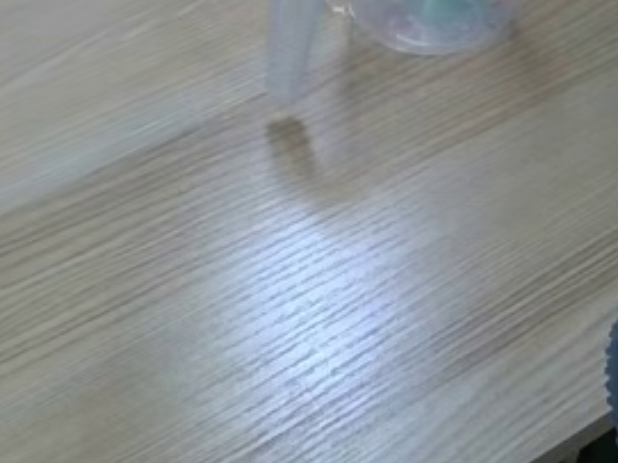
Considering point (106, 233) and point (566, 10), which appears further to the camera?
point (566, 10)

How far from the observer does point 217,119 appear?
1.304ft

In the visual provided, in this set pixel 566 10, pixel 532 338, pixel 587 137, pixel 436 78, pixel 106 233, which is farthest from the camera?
pixel 566 10

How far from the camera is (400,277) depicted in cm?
33.6

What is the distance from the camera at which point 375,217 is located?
356 mm

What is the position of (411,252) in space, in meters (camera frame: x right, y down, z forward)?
(0.037, 0.008, 0.344)

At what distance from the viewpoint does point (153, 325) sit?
0.322 m

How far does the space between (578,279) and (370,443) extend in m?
0.101

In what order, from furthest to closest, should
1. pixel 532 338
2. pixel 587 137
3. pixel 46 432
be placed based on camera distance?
pixel 587 137
pixel 532 338
pixel 46 432

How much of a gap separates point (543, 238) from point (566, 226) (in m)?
0.011

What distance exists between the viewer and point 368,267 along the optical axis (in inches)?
13.34

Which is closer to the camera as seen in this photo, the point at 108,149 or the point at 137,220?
the point at 137,220

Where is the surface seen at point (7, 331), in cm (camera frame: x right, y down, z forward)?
(-11.1, 3.7, 32.0)

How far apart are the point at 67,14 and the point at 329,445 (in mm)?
279

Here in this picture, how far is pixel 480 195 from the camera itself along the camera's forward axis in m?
0.364

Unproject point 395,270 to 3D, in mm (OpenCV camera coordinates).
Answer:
(31, 15, 338)

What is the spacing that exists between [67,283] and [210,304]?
5.7 cm

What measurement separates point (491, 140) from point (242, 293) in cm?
12.6

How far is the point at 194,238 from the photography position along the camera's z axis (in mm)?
350

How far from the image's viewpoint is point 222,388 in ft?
0.995

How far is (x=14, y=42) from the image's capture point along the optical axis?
44.2cm

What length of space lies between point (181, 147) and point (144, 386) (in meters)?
0.122

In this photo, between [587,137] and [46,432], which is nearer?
[46,432]
